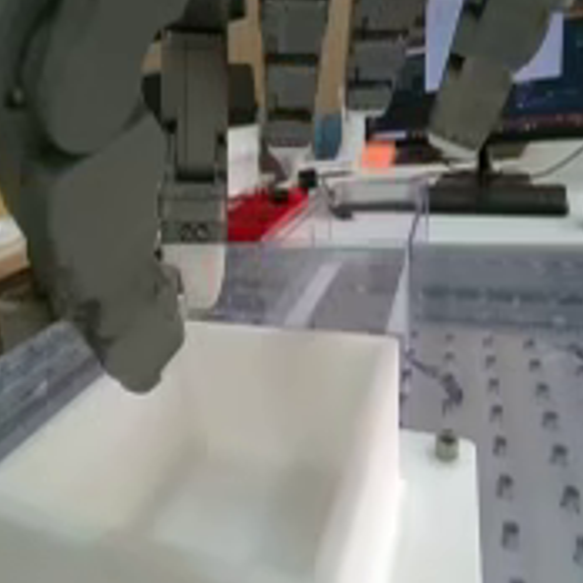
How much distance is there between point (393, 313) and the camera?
1.092ft

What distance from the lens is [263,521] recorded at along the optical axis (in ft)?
0.58

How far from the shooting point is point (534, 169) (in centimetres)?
115.2

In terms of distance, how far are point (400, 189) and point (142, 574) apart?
0.41 meters

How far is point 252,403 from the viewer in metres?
0.20

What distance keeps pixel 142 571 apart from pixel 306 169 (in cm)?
114.6

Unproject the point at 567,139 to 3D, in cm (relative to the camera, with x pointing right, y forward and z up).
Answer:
(57.4, 97.1, 24.0)

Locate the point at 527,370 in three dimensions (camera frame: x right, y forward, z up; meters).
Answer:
(0.141, 0.283, -0.035)

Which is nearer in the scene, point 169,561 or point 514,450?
point 169,561

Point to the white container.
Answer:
(313,447)

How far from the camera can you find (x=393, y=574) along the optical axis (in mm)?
167

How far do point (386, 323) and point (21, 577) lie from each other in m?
0.27

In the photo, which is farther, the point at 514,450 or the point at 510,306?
the point at 510,306

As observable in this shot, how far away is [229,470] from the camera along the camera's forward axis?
0.655 ft

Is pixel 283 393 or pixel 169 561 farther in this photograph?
pixel 283 393

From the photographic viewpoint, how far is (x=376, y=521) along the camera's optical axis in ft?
0.48

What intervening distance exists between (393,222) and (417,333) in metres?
0.17

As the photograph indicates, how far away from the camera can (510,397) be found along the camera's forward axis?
0.856 feet
